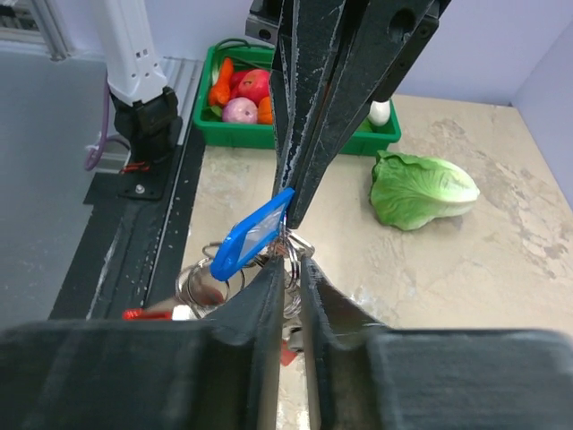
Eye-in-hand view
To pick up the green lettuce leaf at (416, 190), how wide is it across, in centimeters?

Approximately 11 centimeters.

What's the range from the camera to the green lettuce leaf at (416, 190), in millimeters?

It's 552 millimeters away.

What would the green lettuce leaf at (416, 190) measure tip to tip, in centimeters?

I make the green lettuce leaf at (416, 190) about 17 centimeters.

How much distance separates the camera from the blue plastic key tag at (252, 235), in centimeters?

The depth is 11 centimeters.

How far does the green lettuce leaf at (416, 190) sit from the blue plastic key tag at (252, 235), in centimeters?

About 49 centimeters, straight-line.

